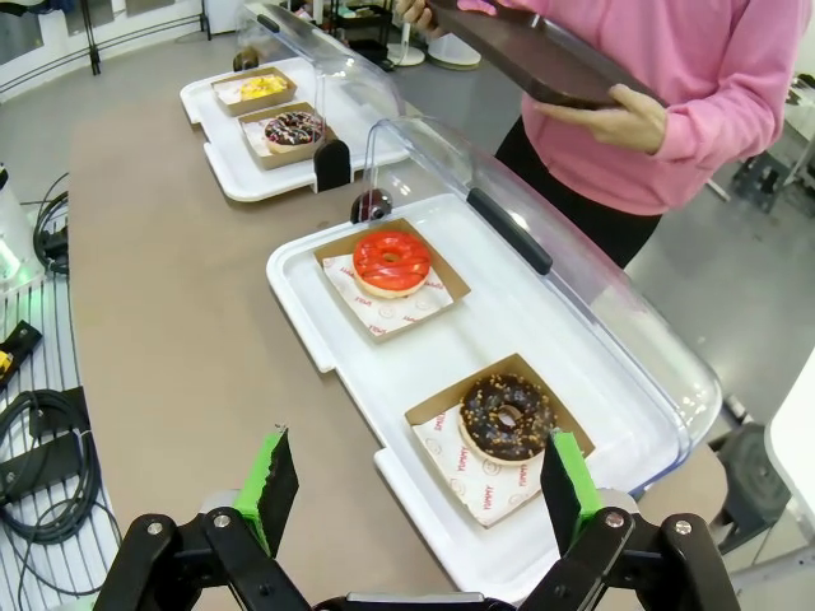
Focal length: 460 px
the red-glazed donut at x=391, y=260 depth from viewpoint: 0.535 metres
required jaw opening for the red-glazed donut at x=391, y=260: 0.086 metres
